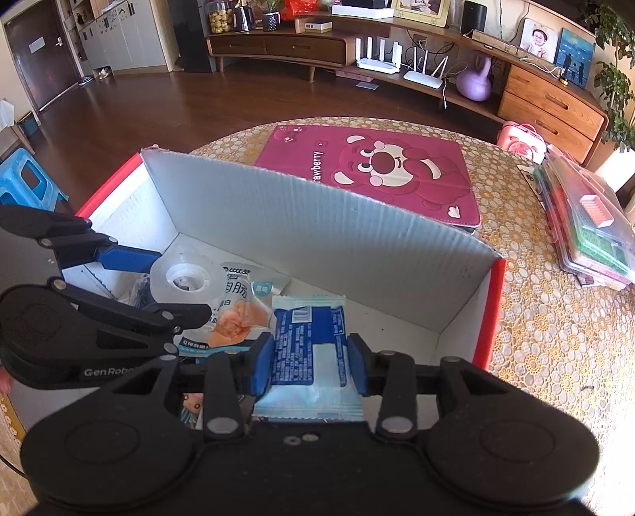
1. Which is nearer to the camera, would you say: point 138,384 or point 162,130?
point 138,384
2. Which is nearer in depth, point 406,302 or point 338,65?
That's point 406,302.
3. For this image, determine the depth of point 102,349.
That's 0.09 meters.
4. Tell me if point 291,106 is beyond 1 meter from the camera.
yes
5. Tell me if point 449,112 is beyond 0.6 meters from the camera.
yes
